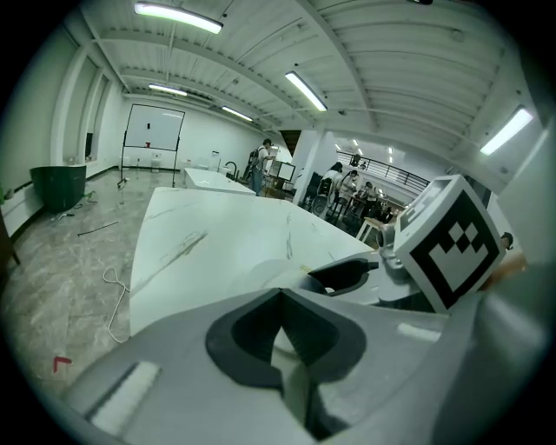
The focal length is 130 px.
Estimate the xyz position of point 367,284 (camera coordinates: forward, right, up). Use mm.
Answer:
(104, 83, -59)

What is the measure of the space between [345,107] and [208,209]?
139.65 inches

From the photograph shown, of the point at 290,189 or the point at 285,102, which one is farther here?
the point at 290,189

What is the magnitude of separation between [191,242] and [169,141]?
3.432 metres

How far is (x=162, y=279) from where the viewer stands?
125 mm

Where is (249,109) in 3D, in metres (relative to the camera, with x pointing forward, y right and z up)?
(3.517, -0.986, 3.811)

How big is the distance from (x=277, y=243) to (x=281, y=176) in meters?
3.455

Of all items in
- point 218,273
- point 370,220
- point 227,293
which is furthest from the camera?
point 370,220

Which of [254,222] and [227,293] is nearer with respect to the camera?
[227,293]

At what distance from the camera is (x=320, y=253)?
33.4cm

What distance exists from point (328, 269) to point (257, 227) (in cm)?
23.1

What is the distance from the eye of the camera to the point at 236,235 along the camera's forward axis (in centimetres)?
28.8

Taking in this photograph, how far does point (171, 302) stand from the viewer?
10.7cm

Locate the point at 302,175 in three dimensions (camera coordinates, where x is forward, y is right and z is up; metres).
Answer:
(3.838, 0.718, 1.458)

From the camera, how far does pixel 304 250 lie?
1.057 feet

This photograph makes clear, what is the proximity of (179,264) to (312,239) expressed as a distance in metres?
0.350

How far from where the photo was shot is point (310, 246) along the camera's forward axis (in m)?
0.355

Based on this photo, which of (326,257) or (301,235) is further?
(301,235)

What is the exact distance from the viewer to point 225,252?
0.725 ft

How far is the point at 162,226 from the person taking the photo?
21.1 cm

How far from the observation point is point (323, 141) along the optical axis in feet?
11.380

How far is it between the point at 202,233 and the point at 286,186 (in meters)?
4.664

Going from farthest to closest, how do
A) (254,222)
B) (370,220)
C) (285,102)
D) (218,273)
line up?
(285,102)
(370,220)
(254,222)
(218,273)
